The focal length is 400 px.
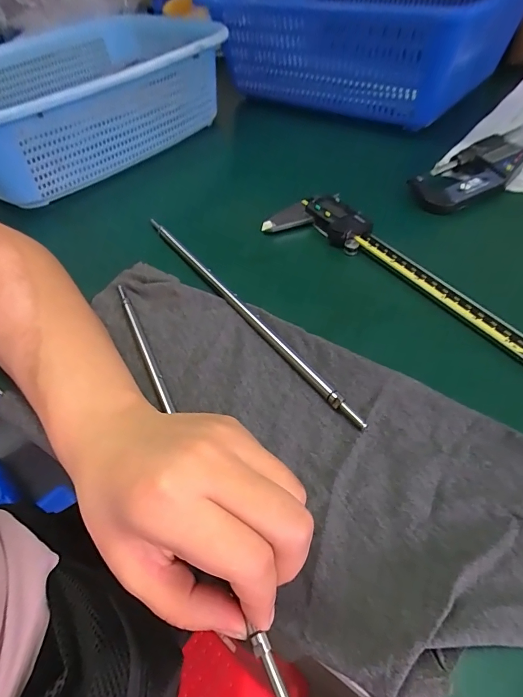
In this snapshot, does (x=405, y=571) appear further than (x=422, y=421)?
No

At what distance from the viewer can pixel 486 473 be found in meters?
0.194

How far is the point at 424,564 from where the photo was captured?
166 millimetres

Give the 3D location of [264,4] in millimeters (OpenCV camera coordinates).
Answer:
(2, -340, 444)

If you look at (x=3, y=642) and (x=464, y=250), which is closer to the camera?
(x=3, y=642)

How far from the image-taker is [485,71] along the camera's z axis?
0.562m

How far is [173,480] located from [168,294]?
0.622 feet

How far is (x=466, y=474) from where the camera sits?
0.642 feet

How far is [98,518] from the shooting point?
158mm

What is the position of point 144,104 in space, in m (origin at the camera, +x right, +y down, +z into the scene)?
(-0.121, -0.246, 0.439)

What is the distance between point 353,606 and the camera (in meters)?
0.157

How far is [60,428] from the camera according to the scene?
7.20 inches

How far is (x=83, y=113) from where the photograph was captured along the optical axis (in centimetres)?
38.5

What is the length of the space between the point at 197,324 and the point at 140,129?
29.0cm

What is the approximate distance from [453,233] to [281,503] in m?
0.376

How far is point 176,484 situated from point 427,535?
0.121 m

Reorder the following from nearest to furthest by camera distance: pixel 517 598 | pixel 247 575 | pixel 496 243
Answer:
pixel 247 575 < pixel 517 598 < pixel 496 243

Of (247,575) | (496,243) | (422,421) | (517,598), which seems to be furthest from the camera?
(496,243)

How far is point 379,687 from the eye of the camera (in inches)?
5.28

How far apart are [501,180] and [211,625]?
41.1 centimetres

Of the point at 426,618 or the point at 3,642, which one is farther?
the point at 3,642

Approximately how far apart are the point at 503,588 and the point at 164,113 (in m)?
0.513

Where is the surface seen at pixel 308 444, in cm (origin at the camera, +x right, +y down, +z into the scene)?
(2.5, 5.4, 21.2)
